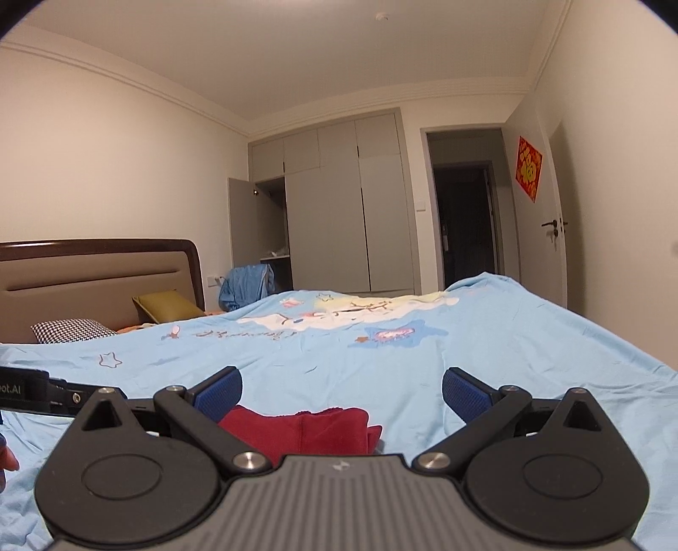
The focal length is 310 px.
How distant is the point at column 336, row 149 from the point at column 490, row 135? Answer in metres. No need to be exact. It's about 1.6 m.
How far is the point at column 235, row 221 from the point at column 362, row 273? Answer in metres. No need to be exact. Around 1.4 m.
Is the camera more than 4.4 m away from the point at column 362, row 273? no
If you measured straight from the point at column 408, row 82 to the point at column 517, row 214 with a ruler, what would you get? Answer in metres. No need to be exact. I'd say 1.6 m.
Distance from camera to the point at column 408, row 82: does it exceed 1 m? yes
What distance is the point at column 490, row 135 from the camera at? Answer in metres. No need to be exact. 2.7 m.
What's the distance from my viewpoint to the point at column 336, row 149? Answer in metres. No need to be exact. The camera is 2.9 m from the point at column 336, row 149.
